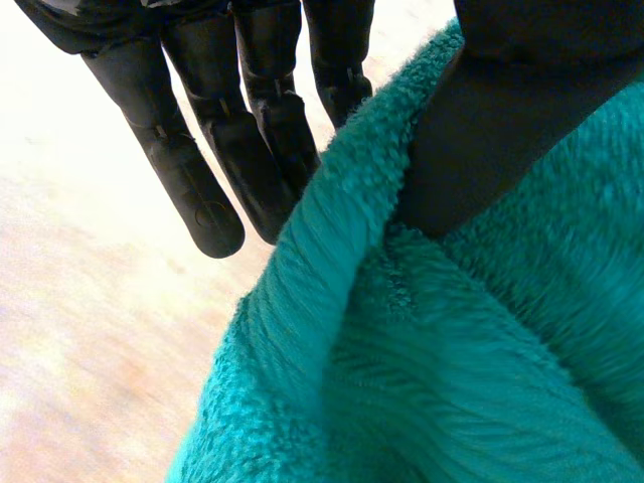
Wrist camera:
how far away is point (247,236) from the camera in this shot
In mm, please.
About 533 mm from the camera.
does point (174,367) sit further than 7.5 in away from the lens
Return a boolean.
true
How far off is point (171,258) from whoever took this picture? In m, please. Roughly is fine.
0.52 m.
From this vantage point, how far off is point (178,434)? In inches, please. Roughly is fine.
18 in from the camera.
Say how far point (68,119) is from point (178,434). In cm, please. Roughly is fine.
Approximately 47 cm.
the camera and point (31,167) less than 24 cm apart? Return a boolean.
false
